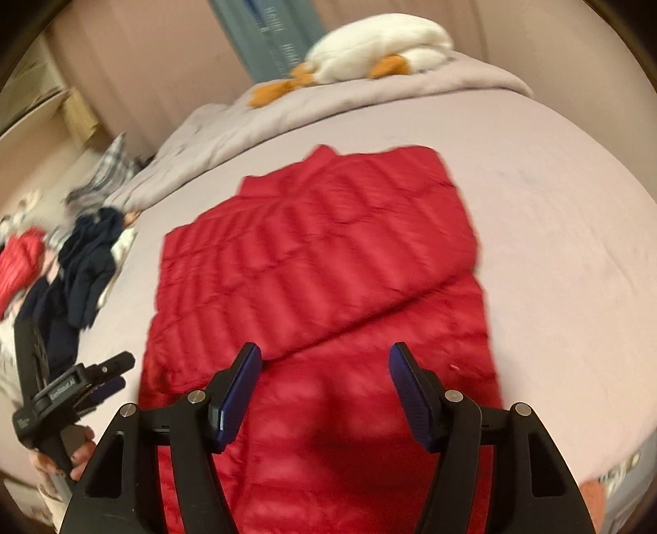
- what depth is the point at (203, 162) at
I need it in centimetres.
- 65.8 centimeters.
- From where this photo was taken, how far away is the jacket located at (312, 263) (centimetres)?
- 21.3 centimeters.
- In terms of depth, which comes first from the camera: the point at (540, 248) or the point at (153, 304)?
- The point at (540, 248).
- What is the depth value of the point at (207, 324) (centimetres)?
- 22.8 centimeters.
